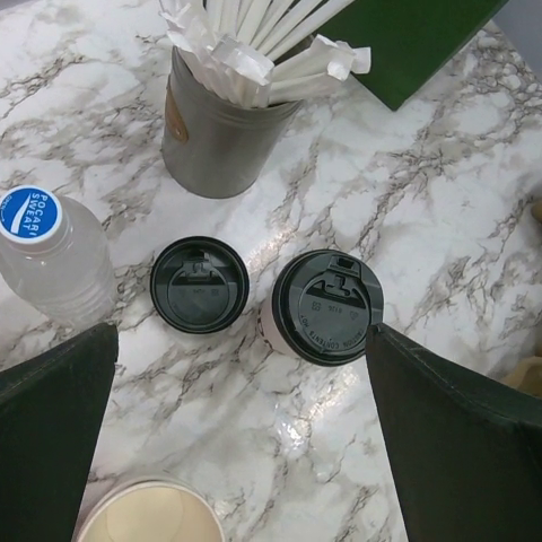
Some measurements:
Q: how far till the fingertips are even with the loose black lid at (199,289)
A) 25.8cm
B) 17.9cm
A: B
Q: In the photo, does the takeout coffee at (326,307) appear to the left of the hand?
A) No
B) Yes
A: A
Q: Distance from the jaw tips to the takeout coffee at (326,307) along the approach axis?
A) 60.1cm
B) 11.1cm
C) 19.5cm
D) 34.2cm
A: B
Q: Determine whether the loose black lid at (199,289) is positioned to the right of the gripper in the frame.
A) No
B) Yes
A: A
